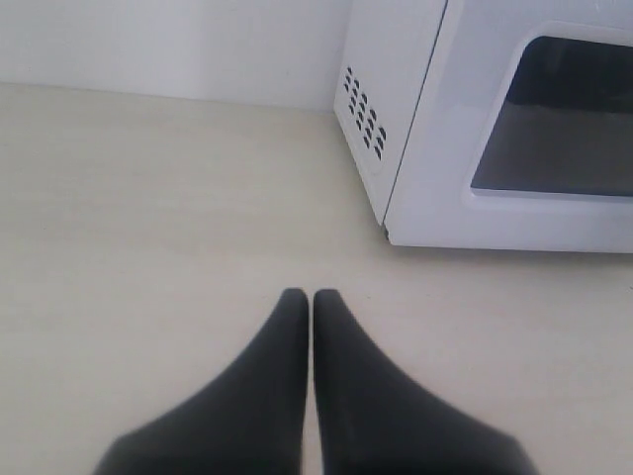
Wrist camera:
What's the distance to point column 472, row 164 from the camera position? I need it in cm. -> Roughly 33.2 cm from the viewpoint.
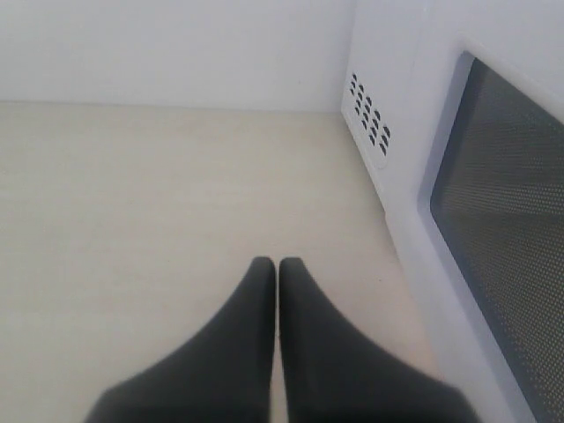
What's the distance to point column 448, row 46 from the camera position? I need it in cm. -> Roughly 26.9 cm from the viewpoint.
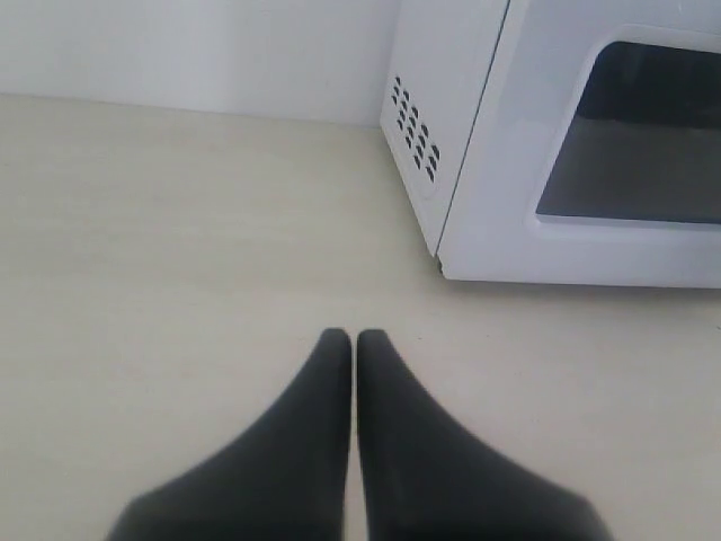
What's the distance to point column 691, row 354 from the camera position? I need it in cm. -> Roughly 35.1 cm from the viewpoint.
